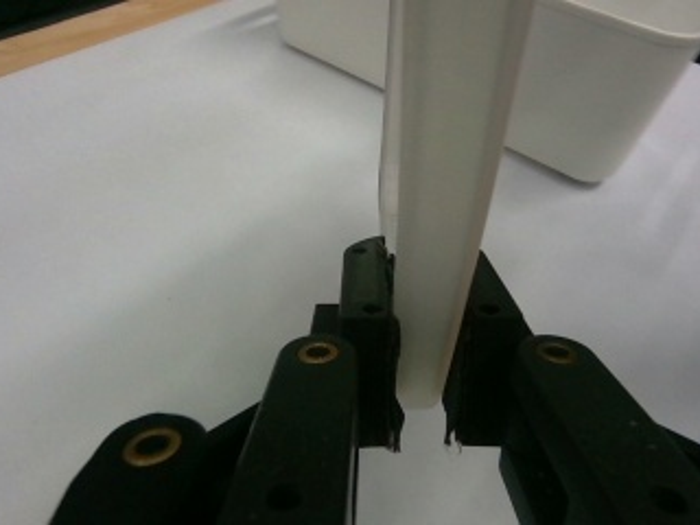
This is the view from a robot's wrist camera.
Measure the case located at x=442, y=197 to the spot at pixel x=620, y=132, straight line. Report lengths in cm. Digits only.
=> 23.3
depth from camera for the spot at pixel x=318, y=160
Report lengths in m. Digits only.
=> 0.285
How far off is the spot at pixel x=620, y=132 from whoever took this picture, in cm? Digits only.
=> 24.5
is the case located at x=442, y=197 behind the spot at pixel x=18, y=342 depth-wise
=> no
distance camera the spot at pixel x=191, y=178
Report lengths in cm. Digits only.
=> 27.1
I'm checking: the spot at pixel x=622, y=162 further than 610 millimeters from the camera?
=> no
